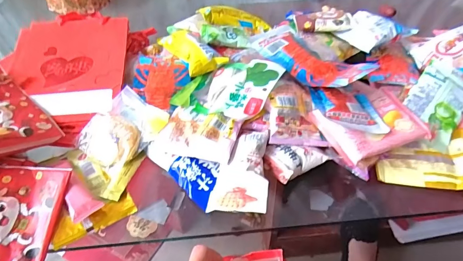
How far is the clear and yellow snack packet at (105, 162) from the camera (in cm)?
48.5
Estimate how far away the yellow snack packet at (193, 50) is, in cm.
59.6
